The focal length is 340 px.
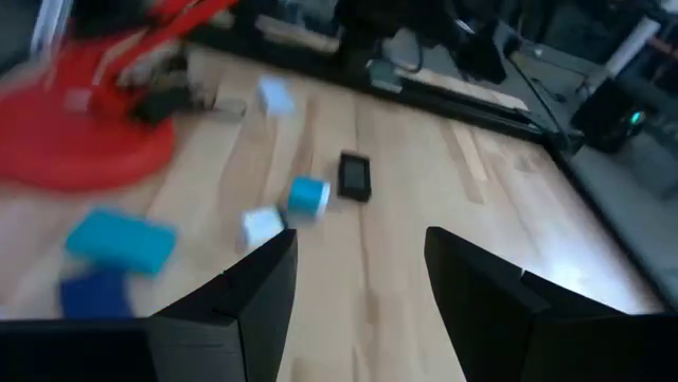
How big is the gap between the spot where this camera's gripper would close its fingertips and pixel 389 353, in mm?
179

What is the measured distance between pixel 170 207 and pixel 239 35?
1.100 feet

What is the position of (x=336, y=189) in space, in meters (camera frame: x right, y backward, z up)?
(-0.002, -0.367, -0.001)

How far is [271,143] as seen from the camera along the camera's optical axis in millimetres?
391

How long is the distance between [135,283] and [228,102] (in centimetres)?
25.3

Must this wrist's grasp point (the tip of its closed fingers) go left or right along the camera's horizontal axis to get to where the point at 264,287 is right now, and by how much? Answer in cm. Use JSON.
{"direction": "left", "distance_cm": 2.6}

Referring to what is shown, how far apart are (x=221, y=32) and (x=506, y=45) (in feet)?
1.290

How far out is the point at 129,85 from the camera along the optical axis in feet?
1.057

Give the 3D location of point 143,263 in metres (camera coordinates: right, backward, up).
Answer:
(-0.133, -0.235, -0.051)

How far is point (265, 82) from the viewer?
0.455 metres

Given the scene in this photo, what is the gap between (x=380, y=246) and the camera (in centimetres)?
32.6

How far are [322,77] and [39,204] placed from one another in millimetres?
381

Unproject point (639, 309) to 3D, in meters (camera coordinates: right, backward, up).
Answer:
(0.320, -0.364, -0.128)

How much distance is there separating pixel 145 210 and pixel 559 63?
4859mm

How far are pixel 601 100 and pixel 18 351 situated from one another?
3.582 metres

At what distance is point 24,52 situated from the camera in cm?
37.8

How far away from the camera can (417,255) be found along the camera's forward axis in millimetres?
332

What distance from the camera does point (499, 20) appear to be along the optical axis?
351 millimetres

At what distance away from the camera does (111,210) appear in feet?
0.835

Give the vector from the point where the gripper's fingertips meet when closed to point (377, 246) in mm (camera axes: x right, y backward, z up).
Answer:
(26, -216, -36)

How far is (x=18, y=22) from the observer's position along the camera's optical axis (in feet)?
1.346

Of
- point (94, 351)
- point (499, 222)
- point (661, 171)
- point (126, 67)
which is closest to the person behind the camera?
point (94, 351)

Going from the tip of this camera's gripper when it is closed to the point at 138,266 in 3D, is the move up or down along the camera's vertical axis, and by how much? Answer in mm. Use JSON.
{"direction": "down", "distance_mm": 35}

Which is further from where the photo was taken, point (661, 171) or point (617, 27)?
point (617, 27)

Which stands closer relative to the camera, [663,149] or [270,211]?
[270,211]

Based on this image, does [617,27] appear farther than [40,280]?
Yes

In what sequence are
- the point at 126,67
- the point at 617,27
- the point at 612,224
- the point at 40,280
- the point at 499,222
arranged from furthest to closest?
1. the point at 617,27
2. the point at 612,224
3. the point at 499,222
4. the point at 126,67
5. the point at 40,280
